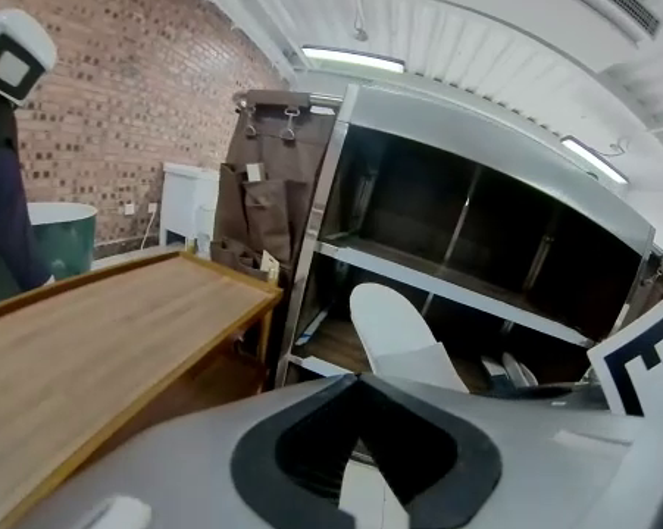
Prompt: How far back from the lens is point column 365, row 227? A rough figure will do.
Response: That's 82 centimeters.

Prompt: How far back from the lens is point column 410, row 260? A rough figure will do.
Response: That's 53 centimeters.

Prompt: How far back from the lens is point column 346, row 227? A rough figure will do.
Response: That's 73 centimeters.

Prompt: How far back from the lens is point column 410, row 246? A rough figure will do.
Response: That's 79 centimeters.

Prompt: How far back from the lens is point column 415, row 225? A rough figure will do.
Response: That's 77 centimeters.

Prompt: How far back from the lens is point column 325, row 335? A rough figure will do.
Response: That's 65 centimeters.

